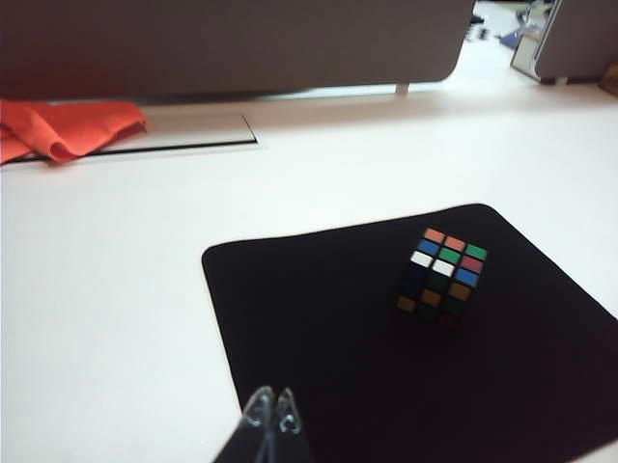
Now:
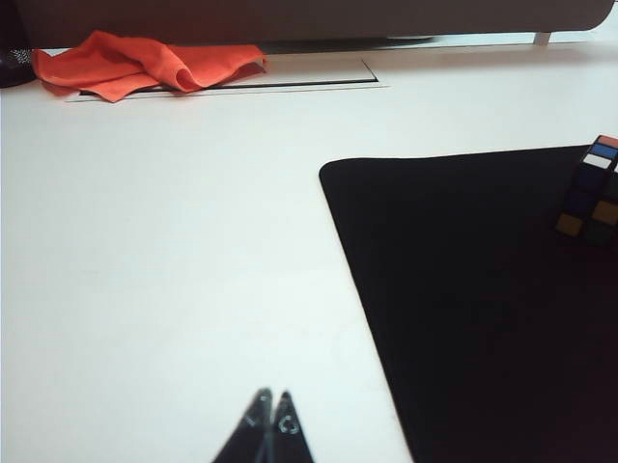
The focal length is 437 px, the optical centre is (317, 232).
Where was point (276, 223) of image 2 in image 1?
[160, 321]
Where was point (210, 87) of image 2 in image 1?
[88, 154]
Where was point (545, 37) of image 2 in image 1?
[404, 87]
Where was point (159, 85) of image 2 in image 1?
[32, 152]
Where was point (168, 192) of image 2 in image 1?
[49, 294]
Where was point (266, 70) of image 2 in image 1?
[146, 130]
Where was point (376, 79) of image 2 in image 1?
[255, 139]
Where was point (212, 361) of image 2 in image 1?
out of view
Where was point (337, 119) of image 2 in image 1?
[219, 190]
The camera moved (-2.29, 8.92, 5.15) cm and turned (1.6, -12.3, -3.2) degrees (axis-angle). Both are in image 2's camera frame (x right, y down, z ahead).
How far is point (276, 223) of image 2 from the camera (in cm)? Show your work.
Same point in image 1: (160, 321)
Lens distortion: small
Without the rotation = (160, 321) rotated by (-1.6, 12.3, 3.2) degrees = (254, 323)
Disparity in y = 323 - 223 = 100 px
Pixels from centre = 323 - 232 = 91 px
Depth = (focal length · move down - pixels from centre · move ahead) / disparity = (437 · 8.92 - 91 · 5.15) / 100 = (3898.04 - 468.65) / 100 = 3429.39 / 100 = 34.3 cm
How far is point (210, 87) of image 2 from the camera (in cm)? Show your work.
Same point in image 1: (88, 154)
Lens distortion: small
Without the rotation = (88, 154) rotated by (-1.6, 12.3, 3.2) degrees = (202, 163)
Disparity in y = 163 - 87 = 76 px
Pixels from centre = 163 - 232 = -69 px
Depth = (focal length · move down - pixels from centre · move ahead) / disparity = (437 · 8.92 - (-69) · 5.15) / 76 = (3898.04 - (-355.35)) / 76 = 4253.39 / 76 = 56.0 cm
